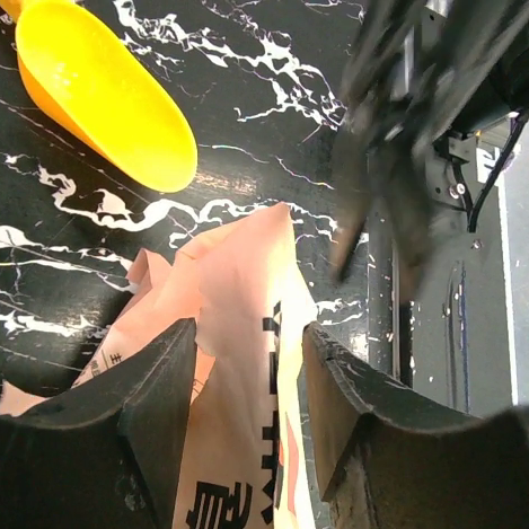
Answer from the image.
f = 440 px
gripper advance to level with the yellow scoop: 17.2 cm
the yellow scoop sideways correction: 10.0 cm to the left
